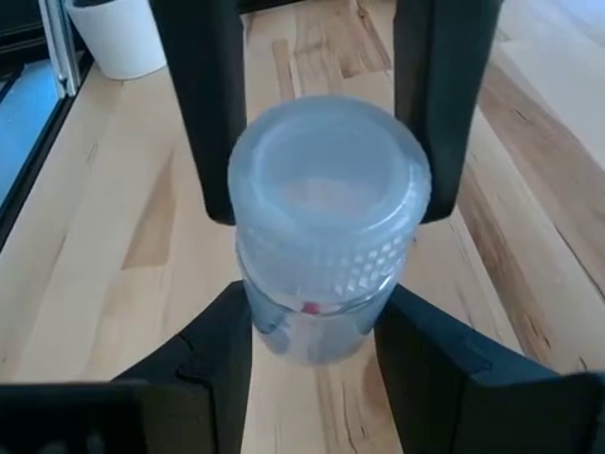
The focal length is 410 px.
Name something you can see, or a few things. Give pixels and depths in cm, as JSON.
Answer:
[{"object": "ribbed cap", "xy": [330, 208], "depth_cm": 6.4}]

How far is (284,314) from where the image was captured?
8.1cm

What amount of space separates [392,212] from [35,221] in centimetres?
31.2

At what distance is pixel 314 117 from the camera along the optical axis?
71mm

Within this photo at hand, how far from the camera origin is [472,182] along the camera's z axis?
256 millimetres

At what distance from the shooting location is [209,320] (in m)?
0.079

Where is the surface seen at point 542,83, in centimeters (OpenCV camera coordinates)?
(17.3, -10.4, 30.5)

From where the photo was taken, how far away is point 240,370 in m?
0.083

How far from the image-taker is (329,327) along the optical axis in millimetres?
83

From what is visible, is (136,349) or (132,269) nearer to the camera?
(136,349)

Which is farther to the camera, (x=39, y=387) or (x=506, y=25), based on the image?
(x=506, y=25)

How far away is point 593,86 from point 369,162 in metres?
0.310

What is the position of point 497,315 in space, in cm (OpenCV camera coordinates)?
(9.2, 4.2, 19.9)

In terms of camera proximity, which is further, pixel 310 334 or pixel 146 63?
pixel 146 63

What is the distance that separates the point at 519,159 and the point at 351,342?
22.0 cm

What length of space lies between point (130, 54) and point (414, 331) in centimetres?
41.7

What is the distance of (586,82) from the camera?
29.9 cm

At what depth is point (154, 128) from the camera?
13.63 inches
